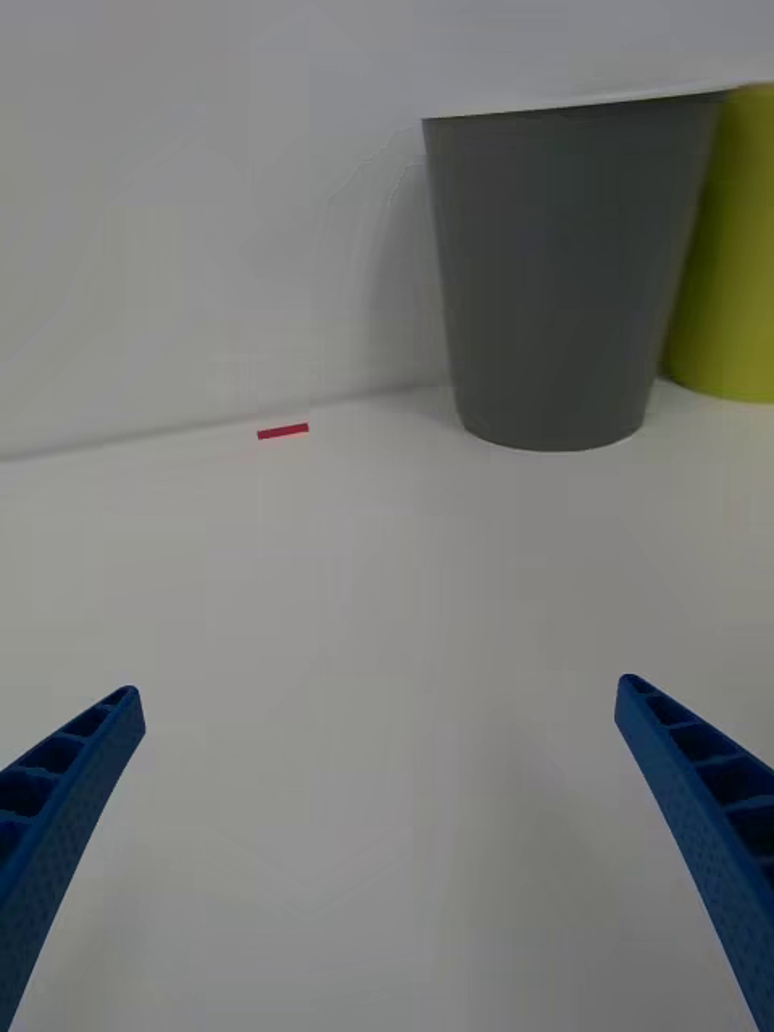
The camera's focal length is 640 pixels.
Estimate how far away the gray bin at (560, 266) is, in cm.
42.7
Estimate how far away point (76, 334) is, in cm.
51.9
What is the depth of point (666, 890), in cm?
20.9
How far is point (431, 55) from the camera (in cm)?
47.7
